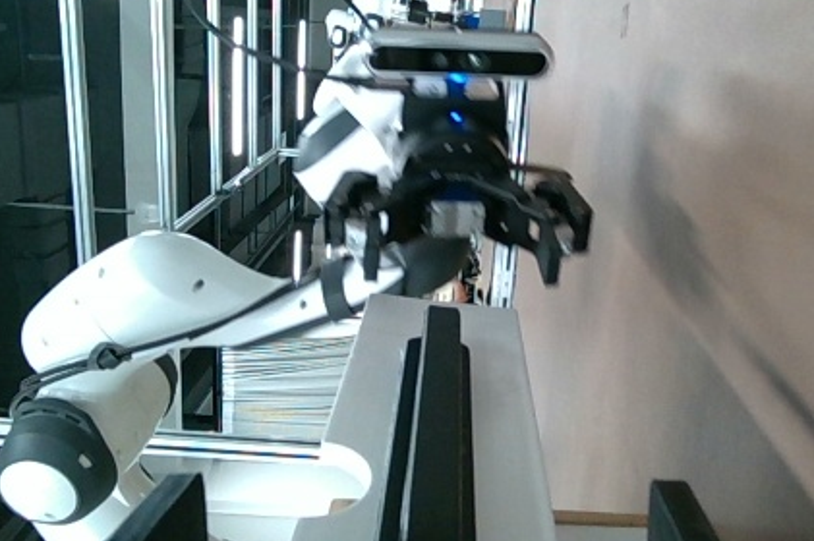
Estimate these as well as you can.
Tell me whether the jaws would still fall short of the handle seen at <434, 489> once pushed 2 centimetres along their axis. Yes.
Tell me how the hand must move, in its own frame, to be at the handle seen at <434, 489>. Left: 0.2 centimetres / down: 2.1 centimetres / forward: 4.3 centimetres.
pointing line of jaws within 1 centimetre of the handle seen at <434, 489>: No.
